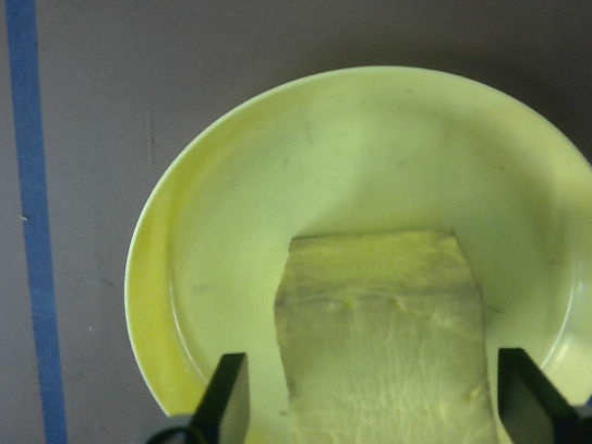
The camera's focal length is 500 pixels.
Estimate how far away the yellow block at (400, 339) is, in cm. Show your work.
Real size ~ 5.7 cm
Edges: (279, 346), (484, 335)
Apparent size = sqrt((484 - 279)**2 + (346 - 335)**2) = 205 px
Distance from the camera = focal length * real size / apparent size = 500 * 5.7 / 205 = 13.9 cm
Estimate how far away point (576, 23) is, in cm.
17.5
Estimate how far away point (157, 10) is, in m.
0.172
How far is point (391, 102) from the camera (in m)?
0.178
